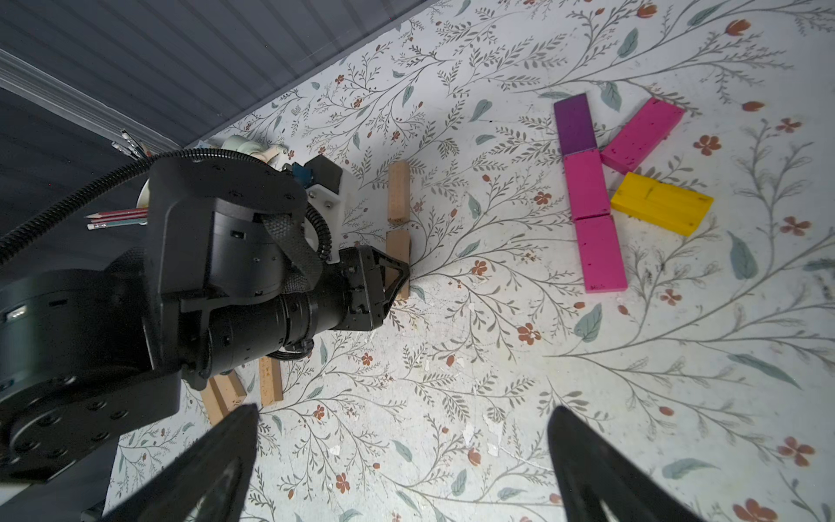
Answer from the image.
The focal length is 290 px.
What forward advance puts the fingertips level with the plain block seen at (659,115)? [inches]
8.6 inches more.
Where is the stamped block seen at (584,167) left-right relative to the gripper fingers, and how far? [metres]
Maybe 0.166 metres right.
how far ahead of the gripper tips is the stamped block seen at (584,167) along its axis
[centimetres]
Still 21.7 centimetres.
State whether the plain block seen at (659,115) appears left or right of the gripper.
Going by the photo, right.
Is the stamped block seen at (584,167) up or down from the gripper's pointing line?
Go up.
